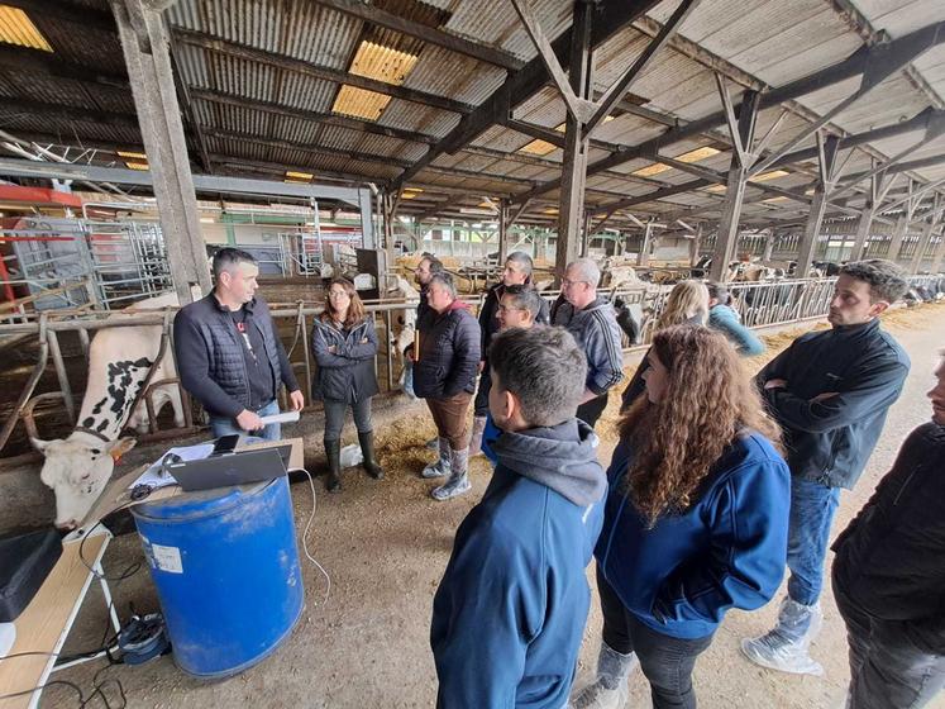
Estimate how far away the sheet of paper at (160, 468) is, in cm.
168.0
